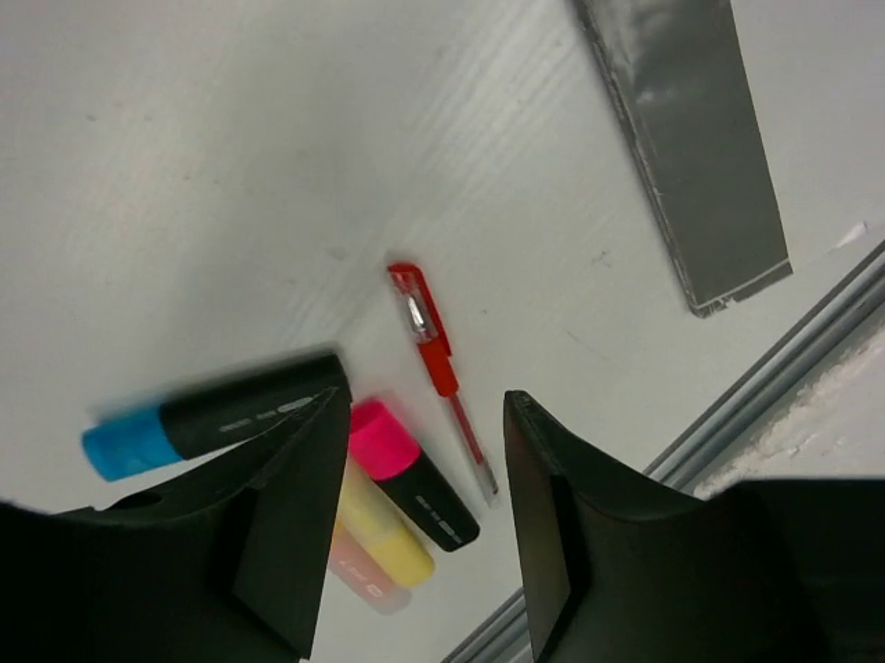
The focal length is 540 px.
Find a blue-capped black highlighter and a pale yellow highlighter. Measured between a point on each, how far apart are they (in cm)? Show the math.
Blue-capped black highlighter: pixel (198, 421), depth ≈ 21.0 cm
Pale yellow highlighter: pixel (369, 518), depth ≈ 25.6 cm
Offset across the image ≈ 8.0 cm
Depth offset = 25.6 − 21.0 = 4.6 cm
Distance = √(offset across the image² + depth offset²) = √(8.0² + 4.6²) = 9.2 cm
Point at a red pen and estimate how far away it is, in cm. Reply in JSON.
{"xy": [425, 323], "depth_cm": 21.9}
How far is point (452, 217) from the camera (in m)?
0.20
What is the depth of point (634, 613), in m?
0.06
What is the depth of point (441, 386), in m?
0.23
